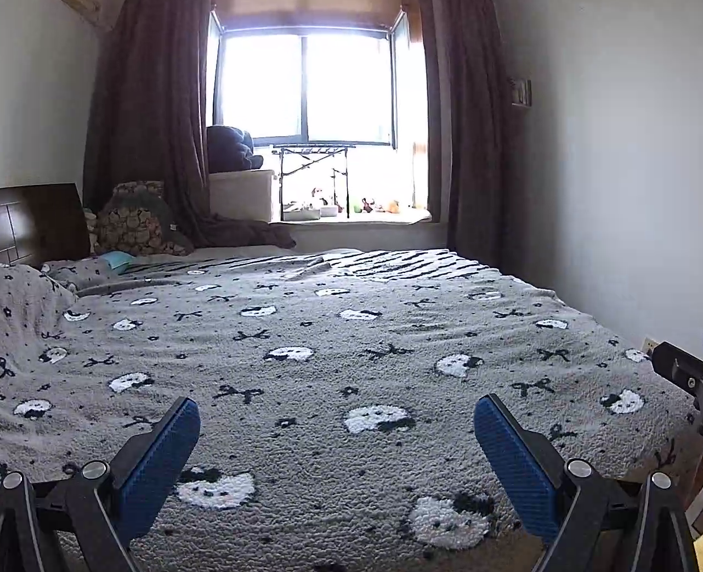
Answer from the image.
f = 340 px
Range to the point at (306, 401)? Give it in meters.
Depth: 0.49 m.
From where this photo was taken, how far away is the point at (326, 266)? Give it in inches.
Close to 51 in.
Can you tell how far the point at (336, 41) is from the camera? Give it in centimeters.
I'd say 230 cm.
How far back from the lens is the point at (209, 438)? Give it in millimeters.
390 mm.
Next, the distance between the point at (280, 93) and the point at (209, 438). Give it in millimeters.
Around 2627 mm, point to point.
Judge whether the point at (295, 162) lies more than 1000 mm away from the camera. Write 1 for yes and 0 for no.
1
